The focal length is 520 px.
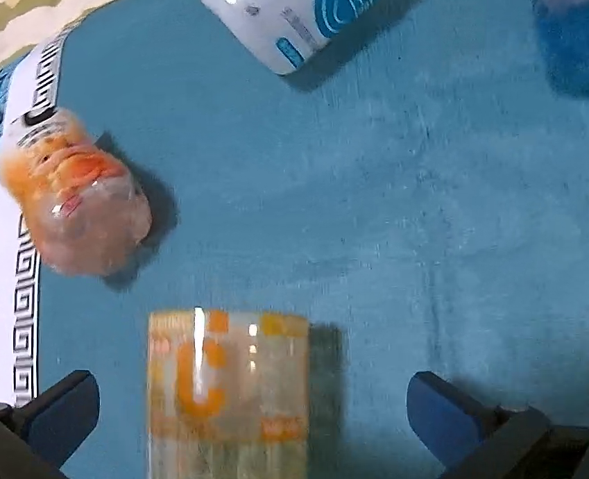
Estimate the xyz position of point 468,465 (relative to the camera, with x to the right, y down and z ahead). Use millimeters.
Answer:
(27, 34, 71)

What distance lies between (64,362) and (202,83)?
0.562 ft

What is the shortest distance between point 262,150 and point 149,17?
141mm

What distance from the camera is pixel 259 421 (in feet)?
0.508

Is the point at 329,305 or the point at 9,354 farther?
the point at 9,354

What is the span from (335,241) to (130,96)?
160 mm

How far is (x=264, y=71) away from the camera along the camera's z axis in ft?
0.815

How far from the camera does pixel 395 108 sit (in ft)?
0.701

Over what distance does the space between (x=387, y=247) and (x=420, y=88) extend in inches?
2.76

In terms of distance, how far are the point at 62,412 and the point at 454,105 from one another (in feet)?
0.595

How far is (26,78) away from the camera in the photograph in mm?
348

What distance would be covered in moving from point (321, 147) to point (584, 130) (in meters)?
0.113

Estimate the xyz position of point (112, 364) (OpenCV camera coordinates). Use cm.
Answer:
(-9.3, 6.4, 24.8)

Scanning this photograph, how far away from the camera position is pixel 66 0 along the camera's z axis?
0.695 metres

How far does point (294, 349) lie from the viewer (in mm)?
165

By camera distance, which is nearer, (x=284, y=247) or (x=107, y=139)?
(x=284, y=247)

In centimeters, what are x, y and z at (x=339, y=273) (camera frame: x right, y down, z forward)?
(1.8, 1.3, 20.9)

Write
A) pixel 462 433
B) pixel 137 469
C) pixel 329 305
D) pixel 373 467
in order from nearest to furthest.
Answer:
pixel 462 433 < pixel 373 467 < pixel 329 305 < pixel 137 469

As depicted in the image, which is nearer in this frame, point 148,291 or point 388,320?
point 388,320

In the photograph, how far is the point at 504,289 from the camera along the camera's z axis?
0.179 meters

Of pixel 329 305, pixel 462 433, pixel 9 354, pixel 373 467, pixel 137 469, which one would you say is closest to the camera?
pixel 462 433

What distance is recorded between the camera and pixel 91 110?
0.301 meters

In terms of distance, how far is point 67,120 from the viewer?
9.97 inches
